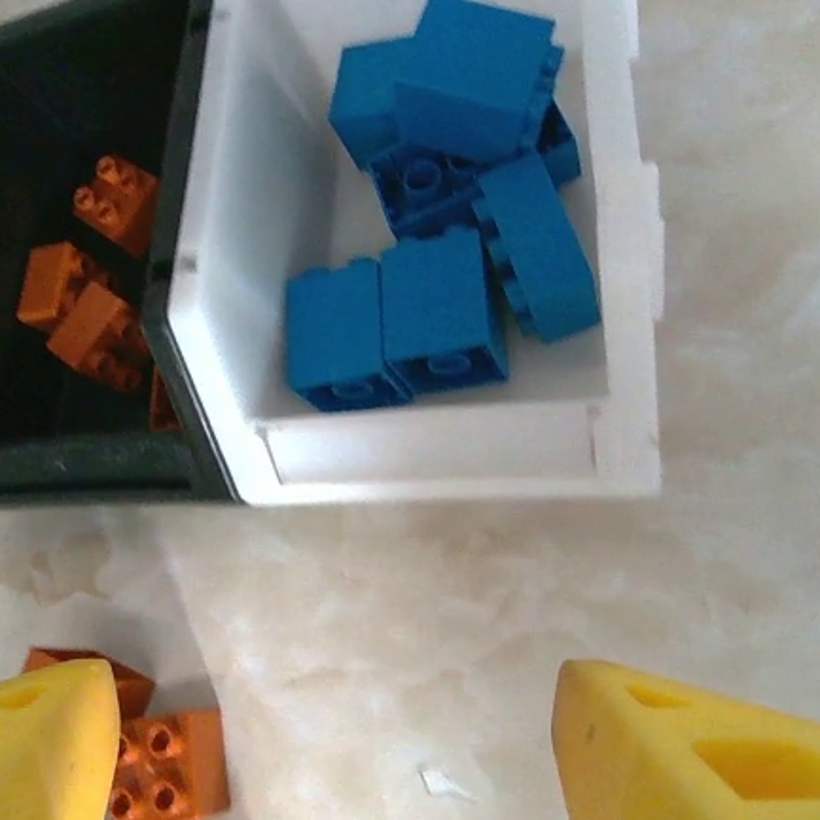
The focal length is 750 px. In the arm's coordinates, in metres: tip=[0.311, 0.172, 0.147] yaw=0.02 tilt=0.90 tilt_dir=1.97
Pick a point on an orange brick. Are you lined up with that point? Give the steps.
Orange brick: at (135, 688)
Spot straight below the gripper: (539, 700)
Error right in the image ≈ -0.132 m
Error up in the image ≈ 0.005 m
Image right, in the arm's axes = (cos(yaw), sin(yaw)) = (cos(0.02), sin(0.02)) = (1.000, 0.020)
Image up, in the arm's axes = (-sin(yaw), cos(yaw)) = (-0.020, 1.000)
Move = error right · image right + error up · image up = -0.132 · (1.000, 0.020) + 0.005 · (-0.020, 1.000) = (-0.132, 0.002) m
New position = tip + move = (0.311, 0.172) + (-0.132, 0.002) = (0.179, 0.174) m
Distance to move = √((-0.132)² + 0.002²) = 0.132 m
Lined up (within 0.02 m)? 0.132 ≥ 0.02, so no
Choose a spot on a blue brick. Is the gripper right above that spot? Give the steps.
Blue brick: at (442, 332)
Spot straight below the gripper: (539, 700)
Error right in the image ≈ -0.011 m
Error up in the image ≈ 0.101 m
Image right, in the arm's axes = (cos(yaw), sin(yaw)) = (cos(0.02), sin(0.02)) = (1.000, 0.020)
Image up, in the arm's axes = (-sin(yaw), cos(yaw)) = (-0.020, 1.000)
Move = error right · image right + error up · image up = -0.011 · (1.000, 0.020) + 0.101 · (-0.020, 1.000) = (-0.013, 0.101) m
New position = tip + move = (0.311, 0.172) + (-0.013, 0.101) = (0.298, 0.273) m
Distance to move = √((-0.013)² + 0.101²) = 0.102 m
Lined up (within 0.02 m)? 0.102 ≥ 0.02, so no
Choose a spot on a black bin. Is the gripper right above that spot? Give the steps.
Black bin: at (93, 76)
Spot straight below the gripper: (539, 700)
Error right in the image ≈ -0.138 m
Error up in the image ≈ 0.233 m
Image right, in the arm's axes = (cos(yaw), sin(yaw)) = (cos(0.02), sin(0.02)) = (1.000, 0.020)
Image up, in the arm's axes = (-sin(yaw), cos(yaw)) = (-0.020, 1.000)
Move = error right · image right + error up · image up = -0.138 · (1.000, 0.020) + 0.233 · (-0.020, 1.000) = (-0.143, 0.230) m
New position = tip + move = (0.311, 0.172) + (-0.143, 0.230) = (0.168, 0.402) m
Distance to move = √((-0.143)² + 0.230²) = 0.271 m
Lined up (within 0.02 m)? 0.271 ≥ 0.02, so no
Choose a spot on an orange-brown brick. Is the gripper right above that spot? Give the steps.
Orange-brown brick: at (169, 783)
Spot straight below the gripper: (539, 700)
Error right in the image ≈ -0.106 m
Error up in the image ≈ -0.022 m
Image right, in the arm's axes = (cos(yaw), sin(yaw)) = (cos(0.02), sin(0.02)) = (1.000, 0.020)
Image up, in the arm's axes = (-sin(yaw), cos(yaw)) = (-0.020, 1.000)
Move = error right · image right + error up · image up = -0.106 · (1.000, 0.020) + (-0.022) · (-0.020, 1.000) = (-0.106, -0.024) m
New position = tip + move = (0.311, 0.172) + (-0.106, -0.024) = (0.205, 0.148) m
Distance to move = √((-0.106)² + (-0.024)²) = 0.109 m
Lined up (within 0.02 m)? 0.109 ≥ 0.02, so no
